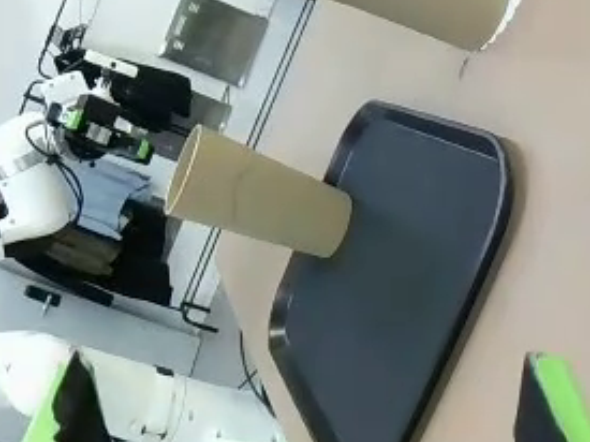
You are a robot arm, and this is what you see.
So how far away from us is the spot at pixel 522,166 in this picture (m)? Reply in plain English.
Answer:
Judging by eye, the spot at pixel 522,166 is 0.47 metres from the camera.
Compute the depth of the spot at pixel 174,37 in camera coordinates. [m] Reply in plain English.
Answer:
Along the camera's viewing axis, the spot at pixel 174,37 is 4.16 metres out.
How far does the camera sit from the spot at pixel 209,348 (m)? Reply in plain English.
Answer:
The camera sees the spot at pixel 209,348 at a depth of 4.33 metres.
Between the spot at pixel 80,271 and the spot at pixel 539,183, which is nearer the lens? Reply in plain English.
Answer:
Measured from the camera, the closer of the spot at pixel 539,183 and the spot at pixel 80,271 is the spot at pixel 539,183.
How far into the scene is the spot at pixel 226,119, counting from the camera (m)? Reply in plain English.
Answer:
Measured from the camera, the spot at pixel 226,119 is 4.32 metres away.
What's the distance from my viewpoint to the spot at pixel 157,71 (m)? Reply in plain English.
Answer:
In this image, the depth of the spot at pixel 157,71 is roughly 3.97 metres.
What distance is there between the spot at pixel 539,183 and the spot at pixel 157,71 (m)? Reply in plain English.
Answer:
In the real scene, the spot at pixel 539,183 and the spot at pixel 157,71 are separated by 3.70 metres, point to point.
